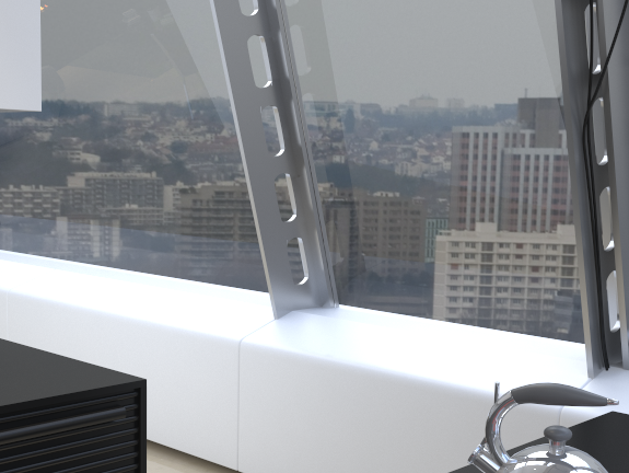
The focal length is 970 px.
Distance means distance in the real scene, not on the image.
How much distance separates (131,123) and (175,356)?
132 cm

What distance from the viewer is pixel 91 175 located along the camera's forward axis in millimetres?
5491

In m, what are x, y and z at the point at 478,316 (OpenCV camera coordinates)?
(0.66, 0.33, 3.89)

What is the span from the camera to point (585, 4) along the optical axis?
9.79 feet

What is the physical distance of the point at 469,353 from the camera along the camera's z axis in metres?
3.59

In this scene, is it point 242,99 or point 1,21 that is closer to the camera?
point 1,21

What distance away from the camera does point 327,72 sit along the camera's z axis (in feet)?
13.2

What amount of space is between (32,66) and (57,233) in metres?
3.43

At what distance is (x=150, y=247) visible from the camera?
533 cm

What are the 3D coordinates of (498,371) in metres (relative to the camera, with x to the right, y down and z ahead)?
(0.65, 0.48, 3.41)

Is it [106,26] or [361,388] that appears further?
[106,26]

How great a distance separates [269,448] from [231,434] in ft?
0.80

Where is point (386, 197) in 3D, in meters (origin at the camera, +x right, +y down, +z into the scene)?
(0.30, -0.16, 4.02)

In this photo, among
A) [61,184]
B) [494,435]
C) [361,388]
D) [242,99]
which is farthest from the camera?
[61,184]

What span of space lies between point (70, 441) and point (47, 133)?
367 cm

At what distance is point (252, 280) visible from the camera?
4817mm

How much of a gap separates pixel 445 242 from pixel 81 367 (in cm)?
179

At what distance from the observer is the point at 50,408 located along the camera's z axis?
2233 millimetres

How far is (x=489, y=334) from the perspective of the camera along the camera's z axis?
385cm

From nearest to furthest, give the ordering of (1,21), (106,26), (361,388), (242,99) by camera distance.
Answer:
1. (1,21)
2. (361,388)
3. (242,99)
4. (106,26)

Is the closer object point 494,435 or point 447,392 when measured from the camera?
point 494,435

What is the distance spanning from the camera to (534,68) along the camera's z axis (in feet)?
11.0

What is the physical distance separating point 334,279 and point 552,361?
1.28 m
